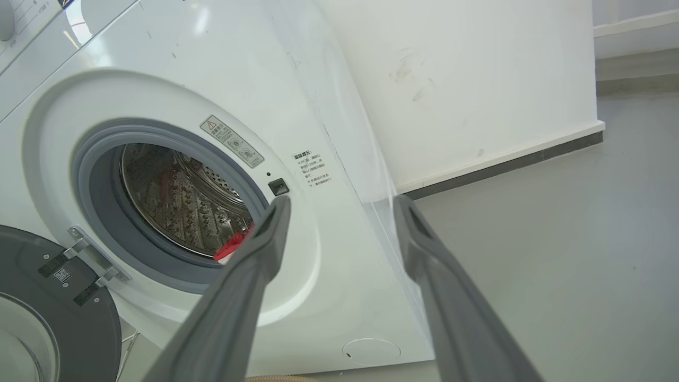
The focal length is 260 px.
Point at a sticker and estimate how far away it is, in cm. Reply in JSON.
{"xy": [213, 125], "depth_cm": 32.4}
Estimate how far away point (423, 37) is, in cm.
76.2
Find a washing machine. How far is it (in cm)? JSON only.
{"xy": [182, 113], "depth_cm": 32.0}
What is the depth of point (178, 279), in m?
0.500
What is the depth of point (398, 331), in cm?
48.1
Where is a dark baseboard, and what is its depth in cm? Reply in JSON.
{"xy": [583, 142], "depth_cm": 83.9}
